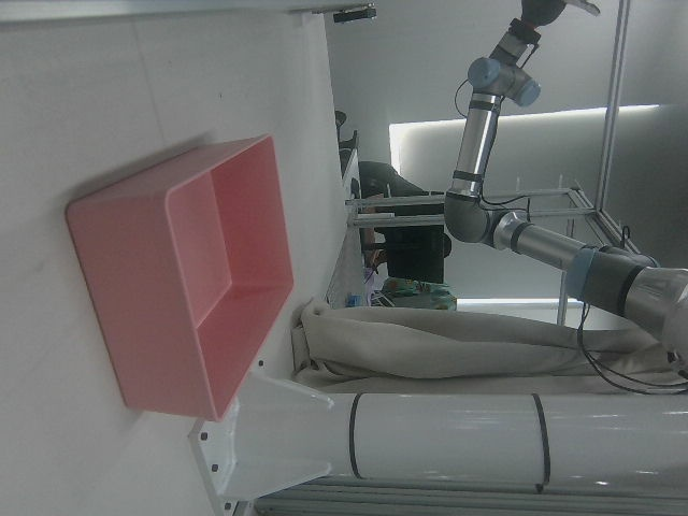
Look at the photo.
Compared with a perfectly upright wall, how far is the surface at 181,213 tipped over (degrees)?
89°
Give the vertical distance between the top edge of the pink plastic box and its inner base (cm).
10 cm
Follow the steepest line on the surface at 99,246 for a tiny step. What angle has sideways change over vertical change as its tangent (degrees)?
5°
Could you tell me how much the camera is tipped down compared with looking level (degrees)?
10°
